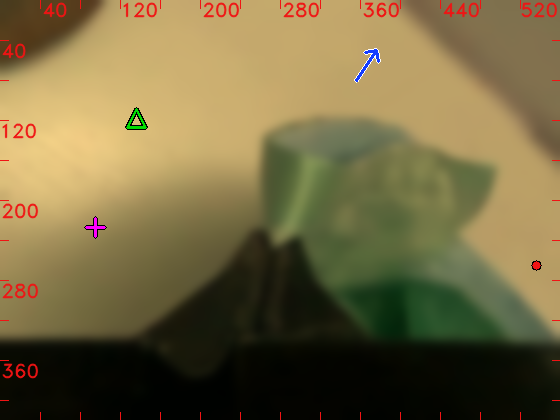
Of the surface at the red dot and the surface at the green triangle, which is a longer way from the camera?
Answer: The surface at the red dot
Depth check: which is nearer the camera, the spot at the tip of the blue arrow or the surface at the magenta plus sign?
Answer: The surface at the magenta plus sign
